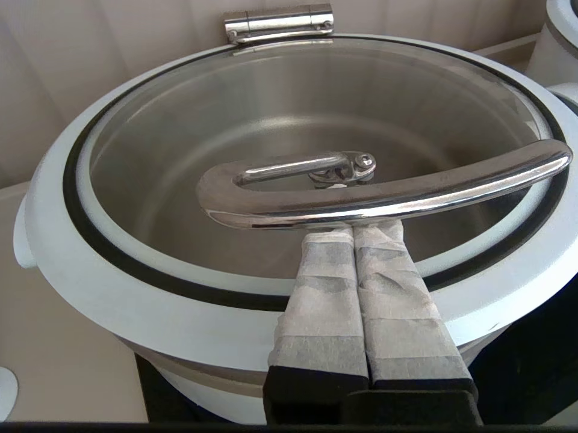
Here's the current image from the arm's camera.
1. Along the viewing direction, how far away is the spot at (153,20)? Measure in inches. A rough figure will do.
16 in
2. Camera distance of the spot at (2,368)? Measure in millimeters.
319 mm
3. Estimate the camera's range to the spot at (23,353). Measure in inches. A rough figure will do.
13 in
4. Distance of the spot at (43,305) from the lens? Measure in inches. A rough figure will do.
14 in
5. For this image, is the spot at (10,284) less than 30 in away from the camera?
yes
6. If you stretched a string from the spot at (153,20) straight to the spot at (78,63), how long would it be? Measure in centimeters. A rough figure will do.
9 cm
